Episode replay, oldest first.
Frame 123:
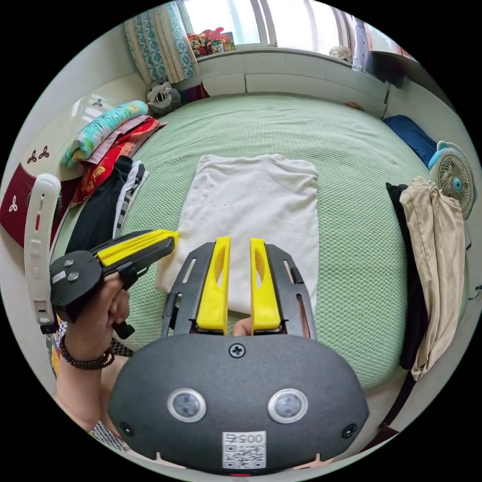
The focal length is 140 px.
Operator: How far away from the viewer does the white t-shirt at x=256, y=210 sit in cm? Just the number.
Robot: 25.2
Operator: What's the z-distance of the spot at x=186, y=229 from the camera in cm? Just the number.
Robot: 23.9
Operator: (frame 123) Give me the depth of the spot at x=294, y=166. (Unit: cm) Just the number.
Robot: 26.2
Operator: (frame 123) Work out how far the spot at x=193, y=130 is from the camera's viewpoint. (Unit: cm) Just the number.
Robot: 48.1
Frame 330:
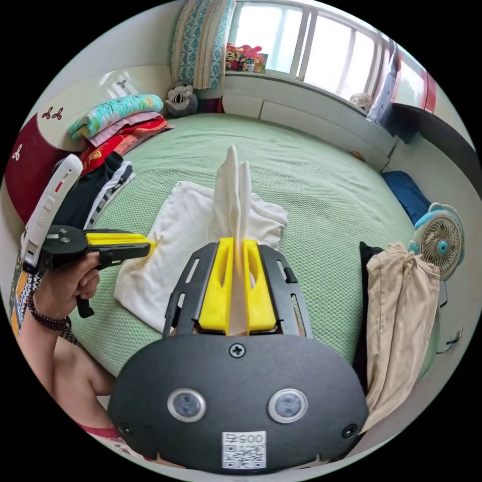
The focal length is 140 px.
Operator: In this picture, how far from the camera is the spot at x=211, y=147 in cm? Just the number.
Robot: 48.8
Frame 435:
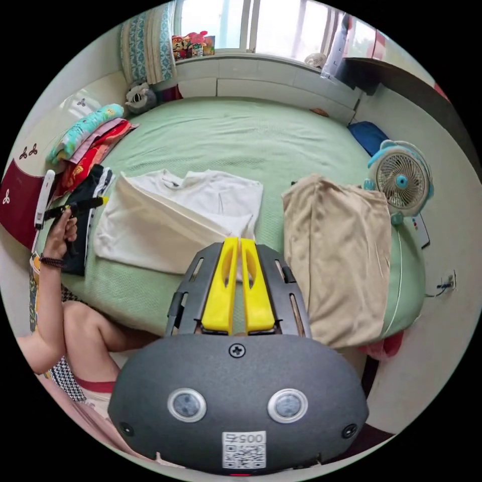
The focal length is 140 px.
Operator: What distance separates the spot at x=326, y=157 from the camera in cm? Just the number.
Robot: 50.1
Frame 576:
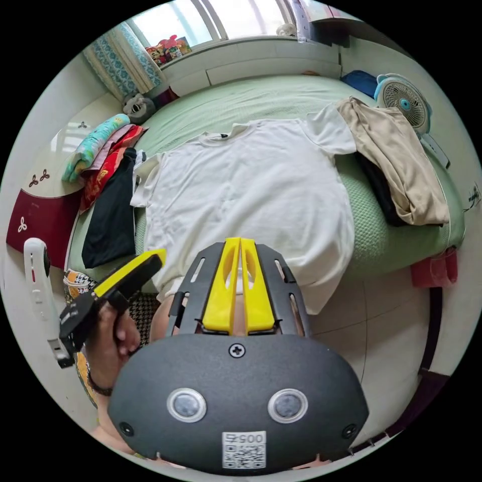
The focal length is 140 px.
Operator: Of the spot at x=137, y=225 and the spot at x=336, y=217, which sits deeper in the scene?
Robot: spot at x=137, y=225
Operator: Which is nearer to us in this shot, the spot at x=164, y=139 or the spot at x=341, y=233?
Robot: spot at x=341, y=233
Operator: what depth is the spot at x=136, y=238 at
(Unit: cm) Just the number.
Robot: 35.1
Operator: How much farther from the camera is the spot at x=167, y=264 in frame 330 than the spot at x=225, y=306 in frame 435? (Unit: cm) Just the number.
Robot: 16.4
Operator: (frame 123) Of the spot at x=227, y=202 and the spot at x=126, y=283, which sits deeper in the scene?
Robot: spot at x=227, y=202
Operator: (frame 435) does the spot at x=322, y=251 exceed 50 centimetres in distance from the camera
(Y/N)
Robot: N
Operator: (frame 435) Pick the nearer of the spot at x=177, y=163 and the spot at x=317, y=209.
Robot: spot at x=317, y=209
